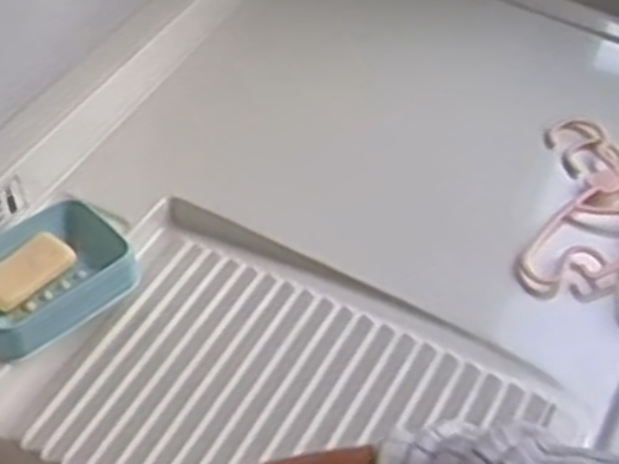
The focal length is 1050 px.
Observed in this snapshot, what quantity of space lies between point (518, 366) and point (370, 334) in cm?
11.1

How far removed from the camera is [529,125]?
122.3cm

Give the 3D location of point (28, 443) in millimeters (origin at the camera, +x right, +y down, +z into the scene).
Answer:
(-194, 146, 716)

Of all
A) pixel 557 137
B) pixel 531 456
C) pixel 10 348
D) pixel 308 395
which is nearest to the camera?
pixel 531 456

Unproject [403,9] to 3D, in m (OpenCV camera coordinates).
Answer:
(0.102, -0.242, 1.138)

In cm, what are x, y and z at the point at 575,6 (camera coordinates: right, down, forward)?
(26.2, -22.3, 104.2)

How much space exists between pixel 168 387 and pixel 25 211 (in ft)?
0.58

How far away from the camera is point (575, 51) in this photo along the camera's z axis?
42.60 inches

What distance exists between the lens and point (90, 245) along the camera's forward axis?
778mm

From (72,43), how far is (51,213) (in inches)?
26.51

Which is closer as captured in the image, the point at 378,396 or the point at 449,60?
the point at 378,396

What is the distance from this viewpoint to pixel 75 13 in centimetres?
137.7

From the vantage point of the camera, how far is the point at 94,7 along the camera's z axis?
1.36m

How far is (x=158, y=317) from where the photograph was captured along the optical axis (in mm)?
807

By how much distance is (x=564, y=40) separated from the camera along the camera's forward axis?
1.07 m

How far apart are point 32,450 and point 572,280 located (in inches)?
16.97

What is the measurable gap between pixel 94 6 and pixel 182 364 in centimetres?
71.6

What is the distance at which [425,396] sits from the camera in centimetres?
78.0

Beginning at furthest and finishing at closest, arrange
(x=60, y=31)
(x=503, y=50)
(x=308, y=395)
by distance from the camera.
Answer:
(x=60, y=31), (x=503, y=50), (x=308, y=395)

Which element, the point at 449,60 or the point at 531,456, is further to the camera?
the point at 449,60

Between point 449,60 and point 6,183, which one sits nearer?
point 6,183

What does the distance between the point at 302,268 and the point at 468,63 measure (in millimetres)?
445

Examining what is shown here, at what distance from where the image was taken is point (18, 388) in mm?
731
